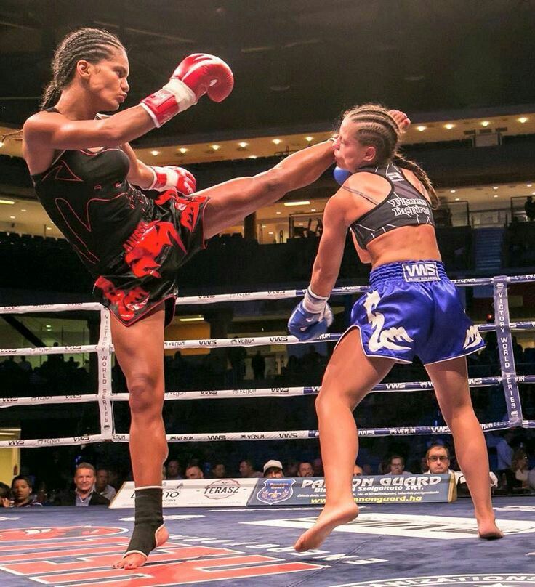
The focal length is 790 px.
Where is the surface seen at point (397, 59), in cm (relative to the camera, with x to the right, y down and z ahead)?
(240, -432, 1446)

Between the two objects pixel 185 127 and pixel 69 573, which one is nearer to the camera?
pixel 69 573

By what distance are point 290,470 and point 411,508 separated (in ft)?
14.3

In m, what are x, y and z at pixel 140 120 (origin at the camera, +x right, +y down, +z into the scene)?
(-0.28, -0.39, 1.75)

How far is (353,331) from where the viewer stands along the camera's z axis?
196cm

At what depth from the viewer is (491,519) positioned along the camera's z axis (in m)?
2.00

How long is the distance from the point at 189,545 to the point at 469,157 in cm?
1489

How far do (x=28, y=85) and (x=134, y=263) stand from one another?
1403cm

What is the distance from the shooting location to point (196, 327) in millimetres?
19203

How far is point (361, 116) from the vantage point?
2070 mm

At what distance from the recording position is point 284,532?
7.59 feet

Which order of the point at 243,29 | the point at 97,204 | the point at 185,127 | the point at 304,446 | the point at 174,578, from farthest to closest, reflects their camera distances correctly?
the point at 185,127
the point at 243,29
the point at 304,446
the point at 97,204
the point at 174,578

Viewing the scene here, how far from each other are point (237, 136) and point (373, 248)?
15.1 m

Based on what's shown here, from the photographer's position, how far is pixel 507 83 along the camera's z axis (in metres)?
14.9

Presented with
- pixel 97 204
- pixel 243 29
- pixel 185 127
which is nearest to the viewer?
pixel 97 204

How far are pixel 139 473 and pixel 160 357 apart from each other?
0.28m

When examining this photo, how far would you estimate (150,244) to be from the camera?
1.97 metres

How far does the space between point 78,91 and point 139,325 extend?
0.60m

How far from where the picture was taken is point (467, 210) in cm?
1374

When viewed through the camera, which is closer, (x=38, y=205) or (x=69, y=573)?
(x=69, y=573)

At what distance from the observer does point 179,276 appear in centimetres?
1485

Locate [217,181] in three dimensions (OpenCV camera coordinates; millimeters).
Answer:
(-1078, -2416, 17000)
